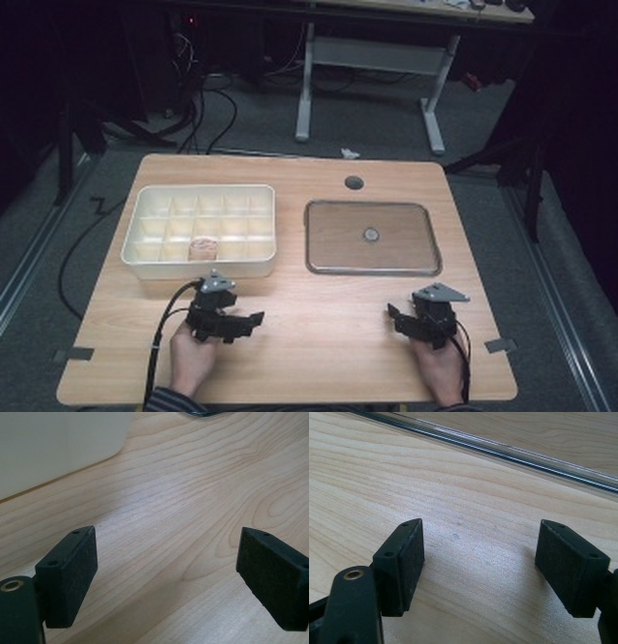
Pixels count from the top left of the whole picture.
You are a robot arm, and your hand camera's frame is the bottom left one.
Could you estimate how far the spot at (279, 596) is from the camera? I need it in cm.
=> ~7 cm
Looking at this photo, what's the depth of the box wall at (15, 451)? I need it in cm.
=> ~9 cm
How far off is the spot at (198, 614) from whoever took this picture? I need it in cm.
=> ~12 cm
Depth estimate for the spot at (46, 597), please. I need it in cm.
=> ~6 cm
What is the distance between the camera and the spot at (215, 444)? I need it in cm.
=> ~20 cm
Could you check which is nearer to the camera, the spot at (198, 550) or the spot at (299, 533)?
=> the spot at (198, 550)
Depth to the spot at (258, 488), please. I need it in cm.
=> ~19 cm
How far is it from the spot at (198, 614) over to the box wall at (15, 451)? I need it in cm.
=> ~13 cm
